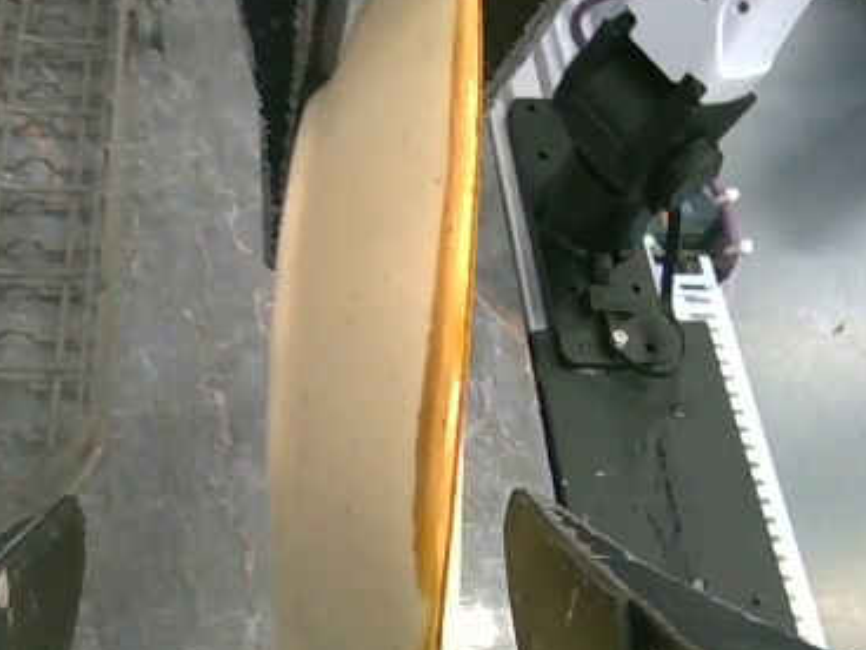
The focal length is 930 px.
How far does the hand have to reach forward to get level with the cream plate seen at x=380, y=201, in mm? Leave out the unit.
14
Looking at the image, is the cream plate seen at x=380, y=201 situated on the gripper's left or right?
right
